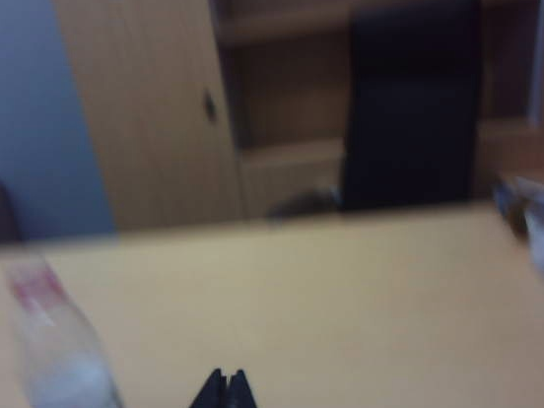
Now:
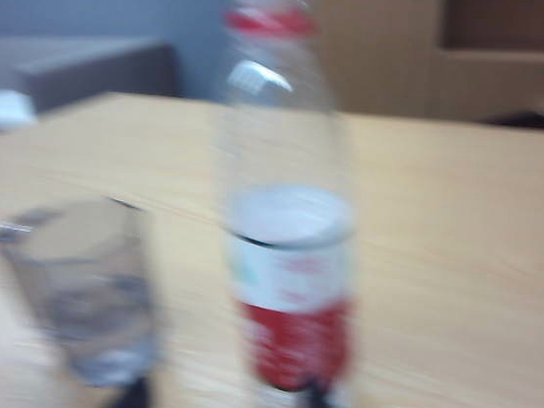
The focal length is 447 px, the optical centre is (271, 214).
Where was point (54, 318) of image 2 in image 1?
out of view
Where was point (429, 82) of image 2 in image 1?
[235, 187]
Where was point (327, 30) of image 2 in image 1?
[143, 159]
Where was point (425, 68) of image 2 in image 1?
[229, 178]
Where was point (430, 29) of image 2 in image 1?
[224, 148]
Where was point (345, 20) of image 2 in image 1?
[156, 150]
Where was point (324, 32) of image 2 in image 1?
[141, 161]
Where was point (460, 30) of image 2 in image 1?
[254, 140]
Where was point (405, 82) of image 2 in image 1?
[217, 190]
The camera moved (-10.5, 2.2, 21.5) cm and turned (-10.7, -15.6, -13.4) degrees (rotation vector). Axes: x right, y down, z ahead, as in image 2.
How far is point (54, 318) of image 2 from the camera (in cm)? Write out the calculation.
Same point in image 1: out of view, so can't triangulate
Estimated depth ≈ 26.8 cm
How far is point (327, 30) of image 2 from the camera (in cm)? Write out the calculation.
Same point in image 1: (143, 159)
Lens distortion: small
With the camera's turn undone = (143, 159) rotated by (10.7, 15.6, 13.4) degrees = (291, 60)
Shift in x = 291 − 327 = -36 px
Pixels from centre = 291 − 271 = 20 px
Depth = (focal length × move right − pixels from centre × move ahead) ÷ shift = (447 × (-10.5) − 20 × 21.5) ÷ (-36) = (-4693.5 − 430) ÷ (-36) = -5123.5 ÷ (-36) = 142.3 cm
